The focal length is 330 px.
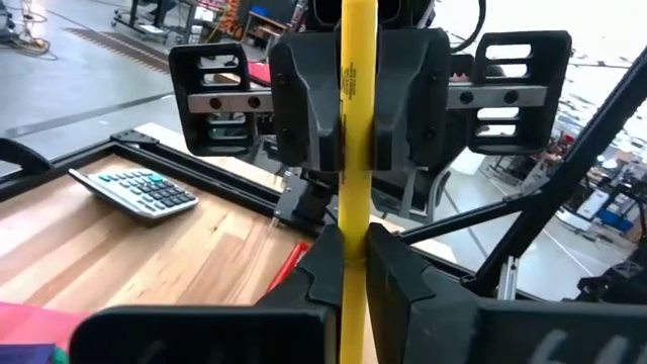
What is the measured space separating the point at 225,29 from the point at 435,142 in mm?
5478

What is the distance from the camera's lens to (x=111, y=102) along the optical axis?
9.209 feet

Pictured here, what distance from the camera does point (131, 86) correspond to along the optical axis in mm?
3299

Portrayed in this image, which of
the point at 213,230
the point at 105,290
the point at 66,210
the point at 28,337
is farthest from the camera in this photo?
the point at 213,230

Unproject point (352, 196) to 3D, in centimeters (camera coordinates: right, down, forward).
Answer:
(0.9, 0.4, 10.6)

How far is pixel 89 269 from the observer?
35.6 cm

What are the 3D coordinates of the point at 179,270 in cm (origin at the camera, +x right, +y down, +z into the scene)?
(-18.3, 10.7, 40.7)

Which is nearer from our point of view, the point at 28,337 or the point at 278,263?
the point at 28,337

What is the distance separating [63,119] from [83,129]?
17.1cm

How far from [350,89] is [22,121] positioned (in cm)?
279.0

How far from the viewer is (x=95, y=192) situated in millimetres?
425

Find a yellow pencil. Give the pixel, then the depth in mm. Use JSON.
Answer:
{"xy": [356, 202], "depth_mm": 106}

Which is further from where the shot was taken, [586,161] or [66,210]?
[586,161]

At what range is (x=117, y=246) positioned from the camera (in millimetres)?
399

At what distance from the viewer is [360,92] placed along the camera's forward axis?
10.5 cm

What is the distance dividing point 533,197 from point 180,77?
56.8cm

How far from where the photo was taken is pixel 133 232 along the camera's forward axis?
1.415ft

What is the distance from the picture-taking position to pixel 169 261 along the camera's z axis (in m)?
0.413
